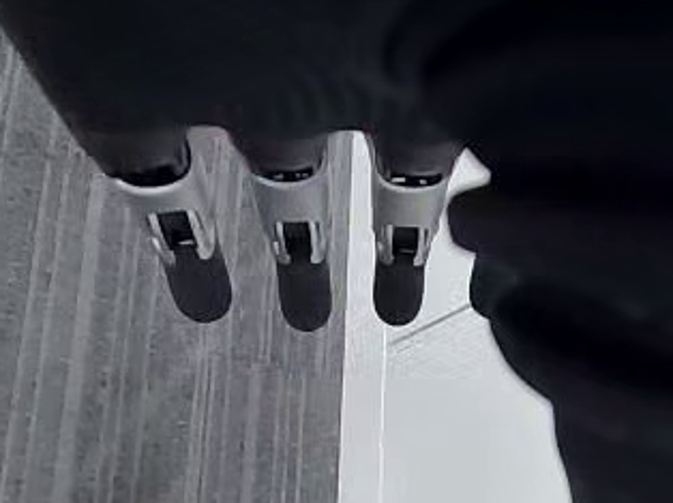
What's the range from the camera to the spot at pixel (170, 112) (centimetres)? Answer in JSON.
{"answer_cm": 8.9}
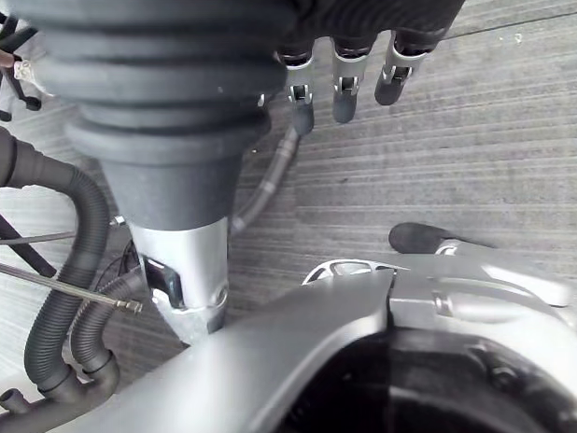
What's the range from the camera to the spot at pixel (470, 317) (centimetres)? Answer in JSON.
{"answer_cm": 6.6}
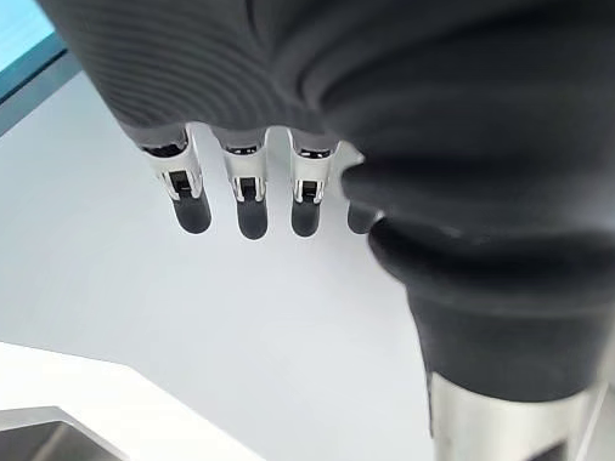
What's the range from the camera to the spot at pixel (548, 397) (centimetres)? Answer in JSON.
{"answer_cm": 9.0}
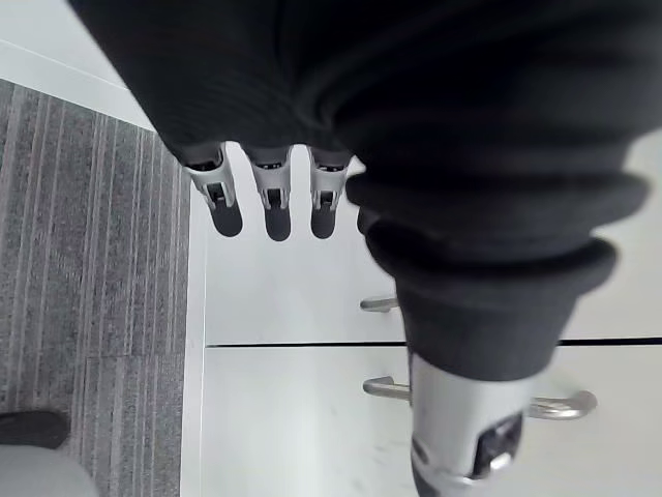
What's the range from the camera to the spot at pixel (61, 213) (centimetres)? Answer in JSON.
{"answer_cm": 44.3}
